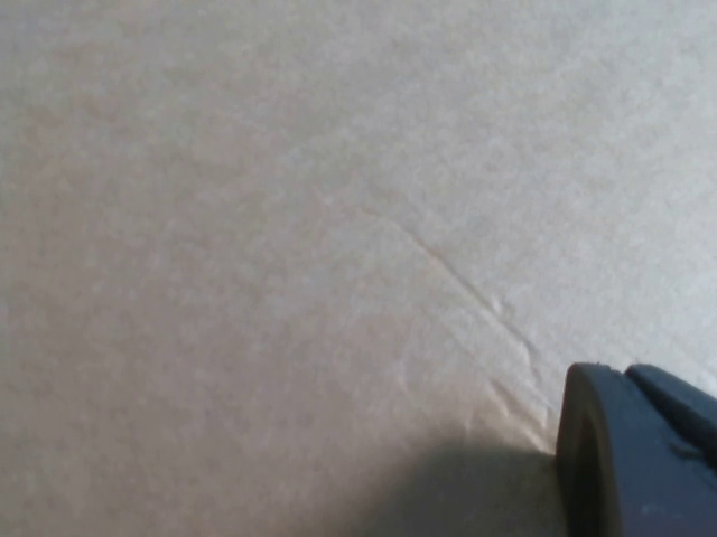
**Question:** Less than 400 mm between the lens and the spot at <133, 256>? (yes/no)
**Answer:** Yes

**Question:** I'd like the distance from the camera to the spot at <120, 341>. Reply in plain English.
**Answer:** The estimated depth of the spot at <120, 341> from the camera is 153 mm.

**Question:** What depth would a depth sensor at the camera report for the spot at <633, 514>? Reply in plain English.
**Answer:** The image puts the spot at <633, 514> at a depth of 72 mm.

